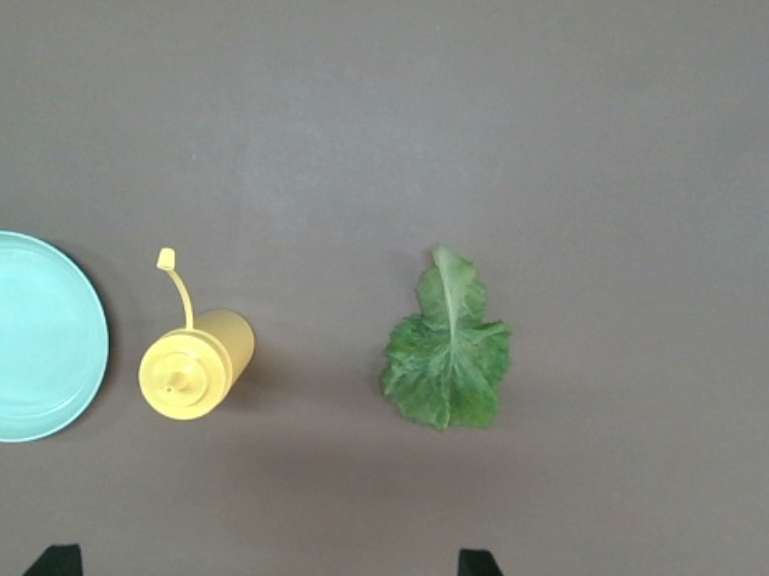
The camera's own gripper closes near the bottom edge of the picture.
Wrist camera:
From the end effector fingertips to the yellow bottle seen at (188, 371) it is 280 millimeters.
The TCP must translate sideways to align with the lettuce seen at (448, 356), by 134 millimeters right.
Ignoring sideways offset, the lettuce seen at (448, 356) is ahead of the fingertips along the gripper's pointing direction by 421 millimeters.
